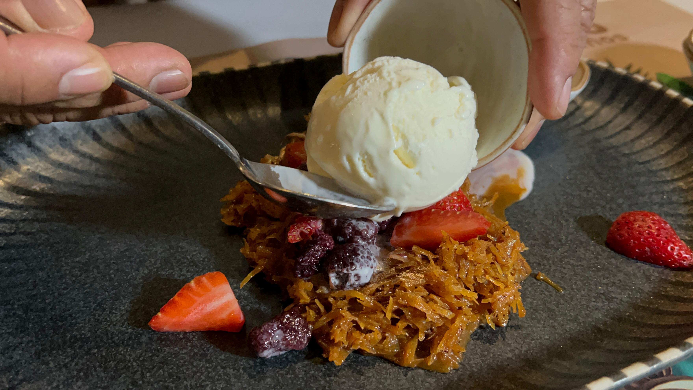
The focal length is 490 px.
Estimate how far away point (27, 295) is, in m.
0.16
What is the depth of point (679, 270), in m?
0.17
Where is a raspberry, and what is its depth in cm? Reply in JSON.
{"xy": [281, 334], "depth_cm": 14.4}
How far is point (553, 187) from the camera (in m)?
0.21
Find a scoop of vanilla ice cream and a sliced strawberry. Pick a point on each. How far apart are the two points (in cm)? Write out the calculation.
Scoop of vanilla ice cream: at (394, 133), depth ≈ 15.0 cm
Sliced strawberry: at (436, 226), depth ≈ 16.7 cm
Offset across the image ≈ 3.3 cm
Depth offset = 16.7 - 15.0 = 1.7 cm
Total distance = √(offset across the image² + depth offset²) = √(3.3² + 1.7²) = 3.7 cm
